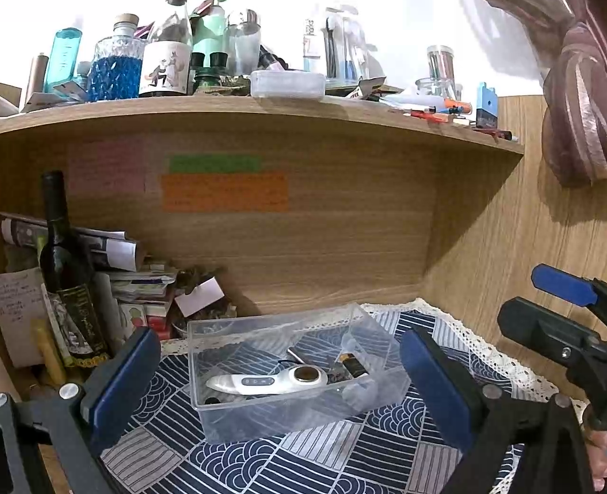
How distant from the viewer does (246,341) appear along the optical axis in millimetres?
431

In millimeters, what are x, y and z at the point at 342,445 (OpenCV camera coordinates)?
(48, 221, 271)

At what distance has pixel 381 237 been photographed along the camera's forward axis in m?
0.561

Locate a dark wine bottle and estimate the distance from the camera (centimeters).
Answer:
(66, 271), 24.5 centimeters

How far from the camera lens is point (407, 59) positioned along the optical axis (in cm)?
48.1

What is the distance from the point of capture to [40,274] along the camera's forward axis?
0.874ft

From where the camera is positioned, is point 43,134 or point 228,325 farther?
point 228,325

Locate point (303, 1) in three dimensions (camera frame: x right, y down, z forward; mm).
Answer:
(11, -416, 369)

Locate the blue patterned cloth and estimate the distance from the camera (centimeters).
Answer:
(281, 476), 22.9 centimeters

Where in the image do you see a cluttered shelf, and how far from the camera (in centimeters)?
(234, 105), 22.5 centimeters

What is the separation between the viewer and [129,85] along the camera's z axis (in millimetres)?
221

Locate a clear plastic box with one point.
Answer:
(234, 414)

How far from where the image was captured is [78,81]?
0.736 ft

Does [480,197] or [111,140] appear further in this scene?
[480,197]

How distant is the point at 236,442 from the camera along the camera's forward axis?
0.858 ft

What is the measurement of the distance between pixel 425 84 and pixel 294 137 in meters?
0.236

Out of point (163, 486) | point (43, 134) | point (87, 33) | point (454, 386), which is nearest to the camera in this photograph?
point (454, 386)

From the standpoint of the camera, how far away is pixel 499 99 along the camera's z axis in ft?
1.197

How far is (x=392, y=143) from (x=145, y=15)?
0.507m

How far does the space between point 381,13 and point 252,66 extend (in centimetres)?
35.4

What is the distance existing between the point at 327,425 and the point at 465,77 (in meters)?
0.650
